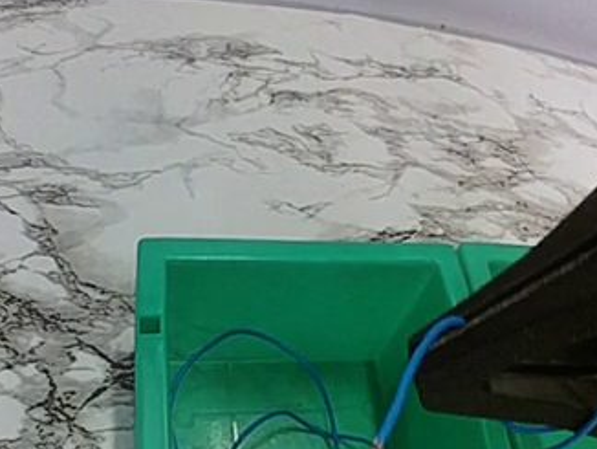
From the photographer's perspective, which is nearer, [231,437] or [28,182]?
[231,437]

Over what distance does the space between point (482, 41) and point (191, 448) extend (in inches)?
16.64

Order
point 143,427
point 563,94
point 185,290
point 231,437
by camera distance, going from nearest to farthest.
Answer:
point 143,427 → point 185,290 → point 231,437 → point 563,94

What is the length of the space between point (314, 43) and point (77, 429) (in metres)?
0.322

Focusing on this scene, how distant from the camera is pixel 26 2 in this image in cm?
42.2

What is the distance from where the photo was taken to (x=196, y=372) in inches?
10.31

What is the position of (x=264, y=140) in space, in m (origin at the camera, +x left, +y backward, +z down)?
(0.020, -0.370, -0.051)

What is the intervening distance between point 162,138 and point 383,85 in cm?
16.7

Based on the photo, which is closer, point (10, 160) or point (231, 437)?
point (231, 437)

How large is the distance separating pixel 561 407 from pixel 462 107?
33.9 centimetres

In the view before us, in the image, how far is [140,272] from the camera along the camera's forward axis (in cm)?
20.1

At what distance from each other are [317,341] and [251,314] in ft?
0.127

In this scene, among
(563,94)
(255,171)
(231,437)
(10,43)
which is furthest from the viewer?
(563,94)

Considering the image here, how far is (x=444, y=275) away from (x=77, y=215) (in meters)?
0.189

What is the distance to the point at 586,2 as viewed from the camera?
518mm

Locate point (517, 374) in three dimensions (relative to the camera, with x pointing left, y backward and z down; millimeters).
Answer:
(-50, -132, 33)

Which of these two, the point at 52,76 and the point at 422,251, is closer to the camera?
the point at 422,251

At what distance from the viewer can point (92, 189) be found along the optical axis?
32.1 centimetres

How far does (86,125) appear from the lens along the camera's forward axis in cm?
35.0

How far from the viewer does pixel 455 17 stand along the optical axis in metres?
0.529

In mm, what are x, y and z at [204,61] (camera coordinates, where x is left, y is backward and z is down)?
(63, -408, -111)

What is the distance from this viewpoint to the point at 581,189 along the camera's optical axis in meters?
0.411

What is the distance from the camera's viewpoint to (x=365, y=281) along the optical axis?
9.11 inches
